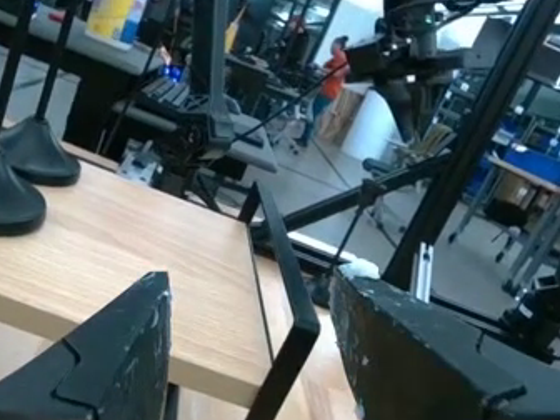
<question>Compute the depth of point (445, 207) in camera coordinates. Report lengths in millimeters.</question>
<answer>833mm</answer>
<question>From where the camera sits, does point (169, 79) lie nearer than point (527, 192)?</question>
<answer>yes</answer>
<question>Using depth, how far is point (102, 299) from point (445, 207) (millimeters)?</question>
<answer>687mm</answer>
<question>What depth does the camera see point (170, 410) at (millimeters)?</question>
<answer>395mm</answer>
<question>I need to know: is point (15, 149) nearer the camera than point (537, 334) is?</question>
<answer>yes</answer>
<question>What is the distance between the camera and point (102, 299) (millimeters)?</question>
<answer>222mm</answer>
